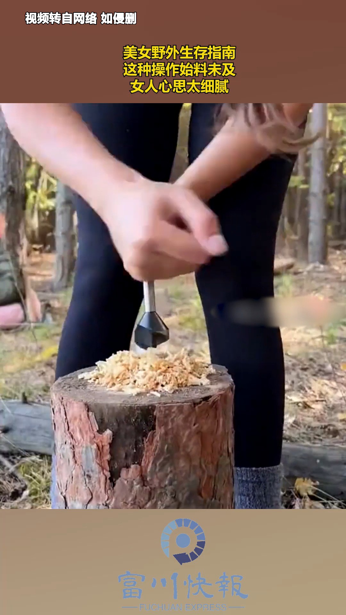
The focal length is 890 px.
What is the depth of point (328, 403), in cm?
108.9
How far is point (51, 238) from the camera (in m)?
1.071
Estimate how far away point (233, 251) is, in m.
1.054
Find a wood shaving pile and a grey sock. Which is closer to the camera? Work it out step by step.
Wood shaving pile: at (149, 372), depth ≈ 97.4 cm
Grey sock: at (258, 487), depth ≈ 110.0 cm
Comparison: 97.4 < 110.0
Closer: wood shaving pile
